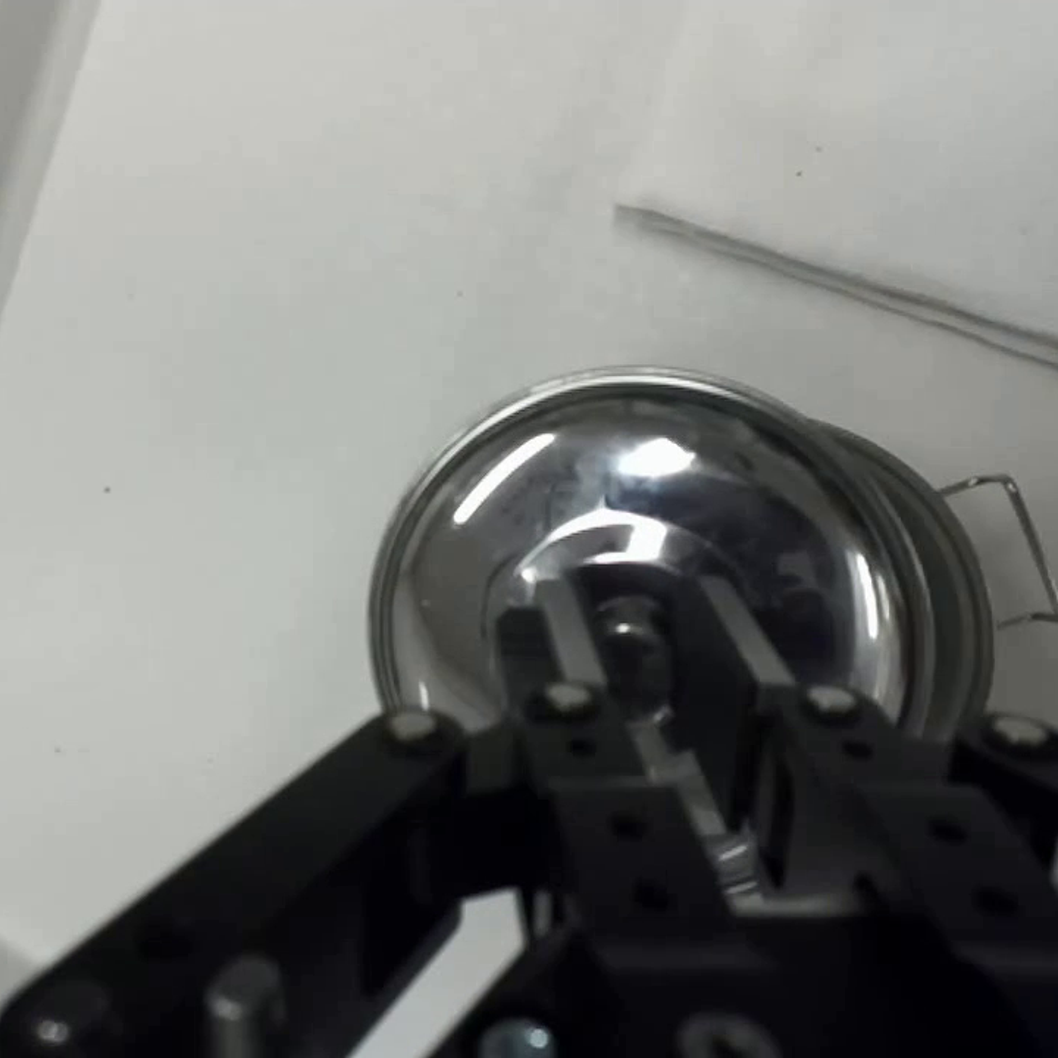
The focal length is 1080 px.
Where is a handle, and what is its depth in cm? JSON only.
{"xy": [1054, 612], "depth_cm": 25.2}
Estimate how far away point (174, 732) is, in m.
0.325
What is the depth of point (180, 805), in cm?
32.7
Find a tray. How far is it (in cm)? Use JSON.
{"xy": [263, 240], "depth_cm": 30.4}
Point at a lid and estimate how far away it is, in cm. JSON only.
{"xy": [642, 475], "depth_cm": 18.1}
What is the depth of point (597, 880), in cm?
9.2
